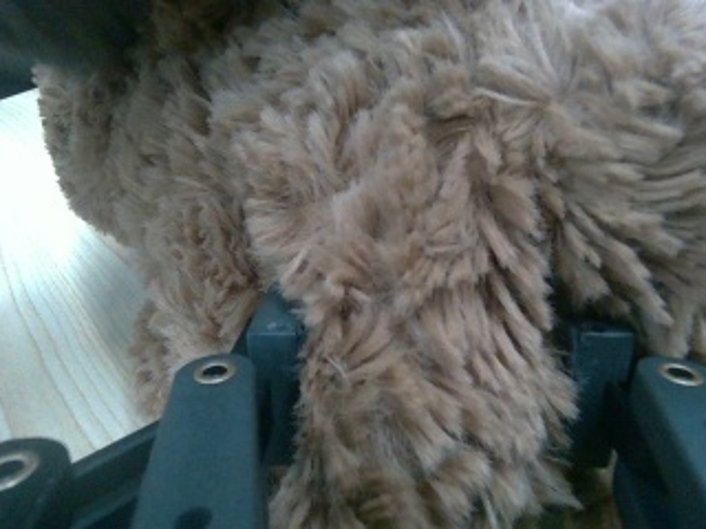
Query: Depth of point (3, 488) from the viewer? (Unit: mm)
Result: 54 mm
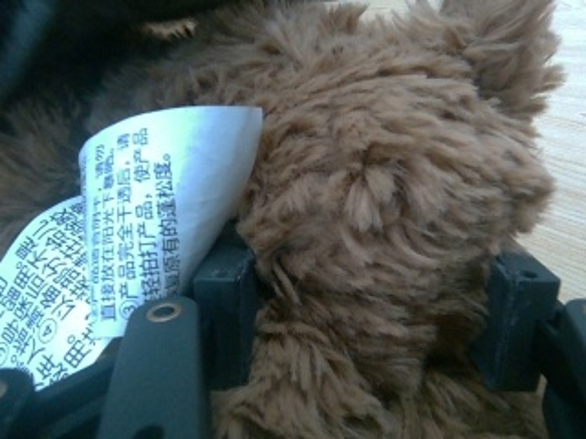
Query: Depth of the white printed label at (147, 211) from the viewer? (Unit: mm)
Result: 84 mm
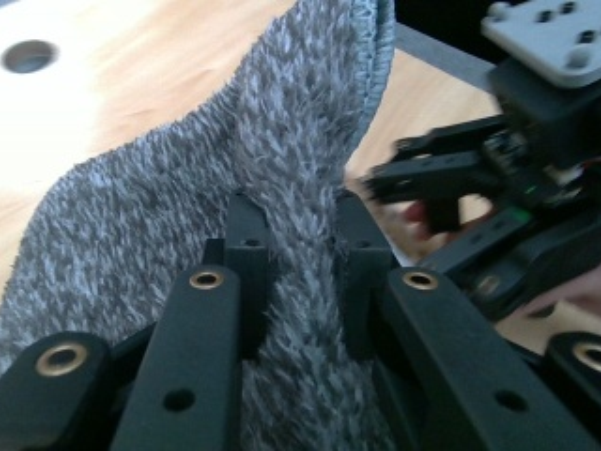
Query: Depth of the grey knitted cloth at (246, 185) from the viewer? (Unit: mm)
Result: 103 mm
